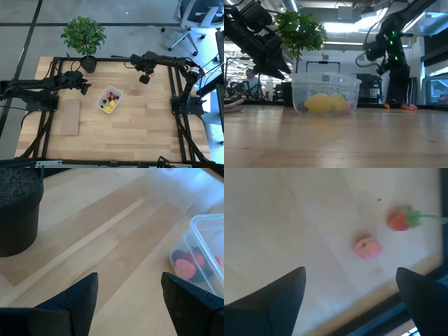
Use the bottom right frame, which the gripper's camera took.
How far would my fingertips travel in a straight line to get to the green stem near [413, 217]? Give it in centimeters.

11.9

